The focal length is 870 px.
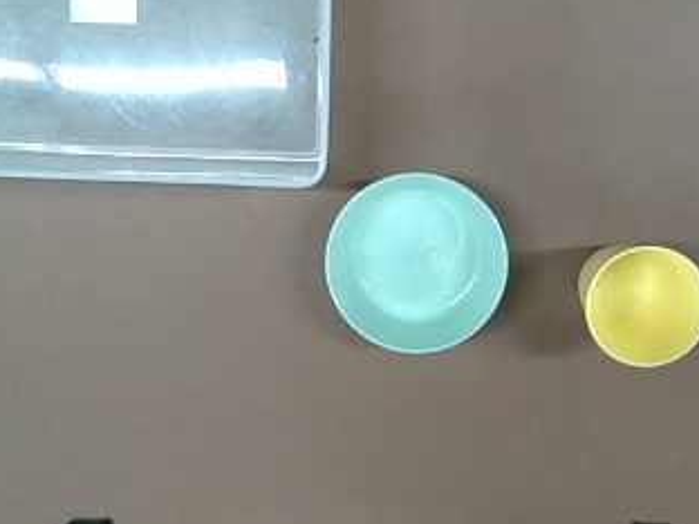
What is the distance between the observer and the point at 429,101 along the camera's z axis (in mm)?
596

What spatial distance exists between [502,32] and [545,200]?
0.391 feet

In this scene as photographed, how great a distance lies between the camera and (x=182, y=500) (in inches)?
25.69

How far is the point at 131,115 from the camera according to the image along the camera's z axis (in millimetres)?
613

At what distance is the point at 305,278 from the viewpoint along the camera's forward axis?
0.62 m

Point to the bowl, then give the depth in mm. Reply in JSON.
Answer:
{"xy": [415, 263], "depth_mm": 613}

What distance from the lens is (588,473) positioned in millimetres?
626

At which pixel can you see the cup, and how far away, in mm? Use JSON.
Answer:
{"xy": [644, 307], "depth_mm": 576}

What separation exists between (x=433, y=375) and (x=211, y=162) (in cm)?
21.6

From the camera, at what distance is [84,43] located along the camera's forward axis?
1.995ft

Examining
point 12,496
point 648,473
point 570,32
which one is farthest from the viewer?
point 12,496

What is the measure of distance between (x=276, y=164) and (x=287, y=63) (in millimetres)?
69

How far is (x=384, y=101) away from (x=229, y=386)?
9.10 inches

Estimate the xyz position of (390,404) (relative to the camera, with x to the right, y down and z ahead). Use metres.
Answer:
(0.031, 0.103, 0.630)

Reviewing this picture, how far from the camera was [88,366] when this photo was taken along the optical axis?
25.29 inches

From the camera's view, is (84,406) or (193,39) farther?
(84,406)

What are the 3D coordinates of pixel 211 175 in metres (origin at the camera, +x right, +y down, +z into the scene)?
(-0.081, -0.052, 0.529)

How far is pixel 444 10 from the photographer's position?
1.919ft

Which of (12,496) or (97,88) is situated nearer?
(97,88)
